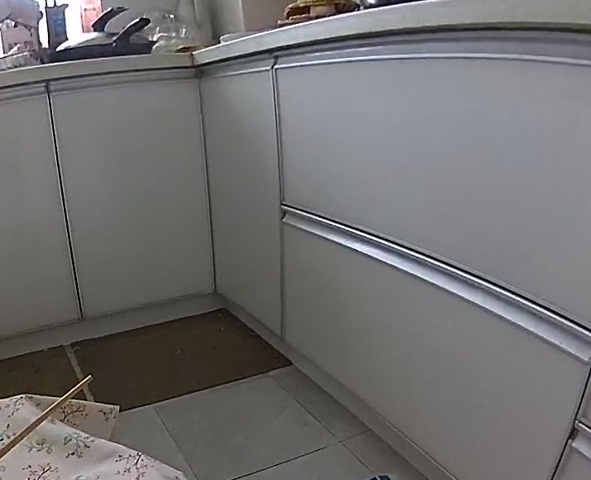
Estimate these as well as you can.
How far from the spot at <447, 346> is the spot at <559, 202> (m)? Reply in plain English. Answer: That's roughly 0.293 metres.
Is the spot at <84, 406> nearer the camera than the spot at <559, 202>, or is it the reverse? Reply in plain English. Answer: It's the spot at <559, 202>.
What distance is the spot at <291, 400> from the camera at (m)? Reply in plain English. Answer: 1.102 metres or so.
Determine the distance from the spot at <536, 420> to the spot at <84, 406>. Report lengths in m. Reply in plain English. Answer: Close to 0.647 metres.
